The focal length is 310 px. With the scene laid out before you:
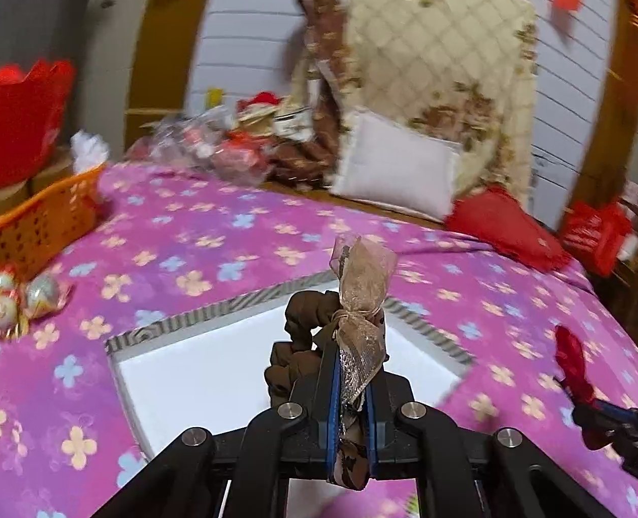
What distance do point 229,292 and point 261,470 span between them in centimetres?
36.9

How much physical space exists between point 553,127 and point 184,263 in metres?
1.47

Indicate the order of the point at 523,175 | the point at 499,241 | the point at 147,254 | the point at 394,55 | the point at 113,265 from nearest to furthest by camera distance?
the point at 113,265 < the point at 147,254 < the point at 499,241 < the point at 394,55 < the point at 523,175

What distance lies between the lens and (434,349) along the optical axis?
13.87 inches

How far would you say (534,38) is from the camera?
0.73m

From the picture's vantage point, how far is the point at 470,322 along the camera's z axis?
0.44 m

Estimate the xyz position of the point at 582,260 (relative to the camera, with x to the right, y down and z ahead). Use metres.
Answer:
(1.088, -0.004, 0.950)

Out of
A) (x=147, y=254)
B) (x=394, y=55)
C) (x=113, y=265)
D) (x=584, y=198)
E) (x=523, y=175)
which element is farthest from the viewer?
(x=584, y=198)

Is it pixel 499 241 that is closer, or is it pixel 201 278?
pixel 201 278

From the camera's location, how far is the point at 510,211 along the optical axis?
0.85m

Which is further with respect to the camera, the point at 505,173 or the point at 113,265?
the point at 505,173

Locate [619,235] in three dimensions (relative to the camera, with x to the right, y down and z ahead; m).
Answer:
(1.253, -0.118, 0.846)

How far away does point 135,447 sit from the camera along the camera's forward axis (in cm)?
19.5

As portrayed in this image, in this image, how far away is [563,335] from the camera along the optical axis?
0.591 feet

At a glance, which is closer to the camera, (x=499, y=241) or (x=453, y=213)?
(x=499, y=241)

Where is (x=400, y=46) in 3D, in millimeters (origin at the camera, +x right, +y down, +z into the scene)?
(259, -741, 868)

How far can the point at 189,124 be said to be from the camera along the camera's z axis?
0.92 metres

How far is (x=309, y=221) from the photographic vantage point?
2.182ft

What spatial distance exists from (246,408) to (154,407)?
8.9 cm

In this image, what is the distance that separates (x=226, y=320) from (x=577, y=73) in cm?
162.6

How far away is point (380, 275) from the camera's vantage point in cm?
13.1

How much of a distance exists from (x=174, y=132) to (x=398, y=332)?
2.783ft

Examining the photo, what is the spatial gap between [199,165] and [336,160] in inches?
17.56
